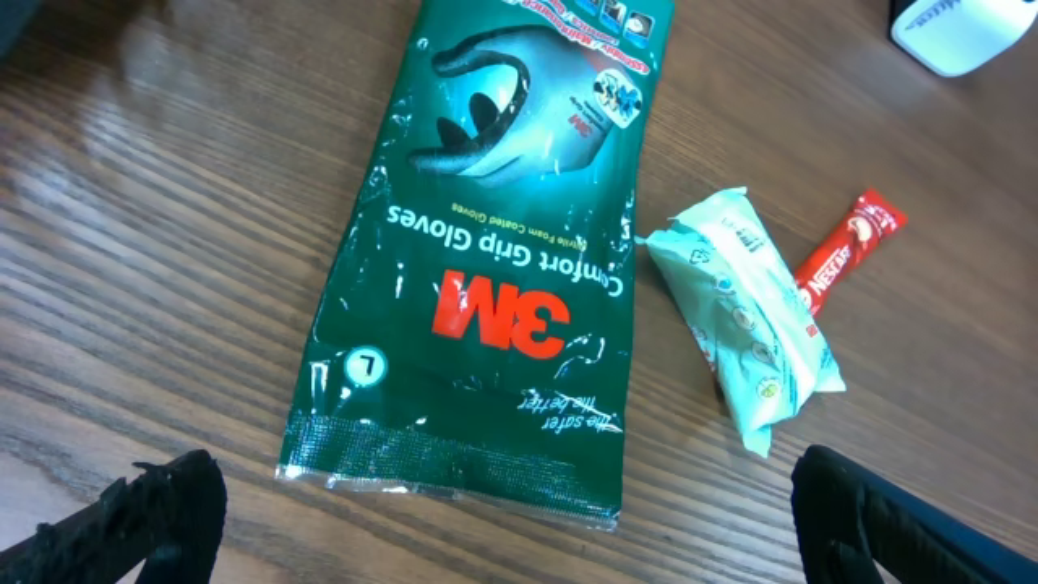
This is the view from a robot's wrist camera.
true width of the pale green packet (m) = 0.05
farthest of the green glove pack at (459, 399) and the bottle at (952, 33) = bottle
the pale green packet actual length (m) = 0.11
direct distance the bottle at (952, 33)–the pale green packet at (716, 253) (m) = 0.35
